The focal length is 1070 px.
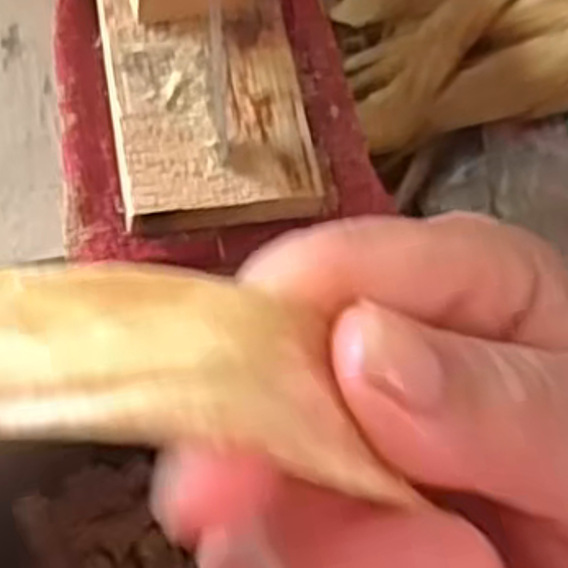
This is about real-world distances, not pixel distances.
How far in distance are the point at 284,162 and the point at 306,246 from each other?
235 millimetres

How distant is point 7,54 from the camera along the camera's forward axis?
1.362 feet

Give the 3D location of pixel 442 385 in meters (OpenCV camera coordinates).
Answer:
(0.021, 0.013, 0.148)

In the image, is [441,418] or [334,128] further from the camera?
[334,128]

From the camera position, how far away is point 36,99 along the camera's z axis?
0.41m

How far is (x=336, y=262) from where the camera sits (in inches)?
6.03

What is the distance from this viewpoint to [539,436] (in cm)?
15.1

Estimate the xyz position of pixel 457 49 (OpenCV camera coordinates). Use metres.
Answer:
(0.089, -0.122, 0.562)

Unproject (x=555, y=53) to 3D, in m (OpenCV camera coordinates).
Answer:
(0.129, -0.111, 0.522)

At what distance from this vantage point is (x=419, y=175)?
0.66 metres

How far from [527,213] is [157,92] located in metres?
0.24

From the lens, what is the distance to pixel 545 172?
0.55 m

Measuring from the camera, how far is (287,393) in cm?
13.9

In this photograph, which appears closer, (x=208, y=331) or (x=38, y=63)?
(x=208, y=331)

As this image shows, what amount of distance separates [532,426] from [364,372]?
26 millimetres

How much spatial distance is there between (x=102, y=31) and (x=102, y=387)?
0.30 metres

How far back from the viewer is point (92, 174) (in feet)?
1.28

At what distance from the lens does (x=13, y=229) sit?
0.39m

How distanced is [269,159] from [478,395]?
0.812 feet

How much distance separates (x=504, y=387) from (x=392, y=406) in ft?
0.06
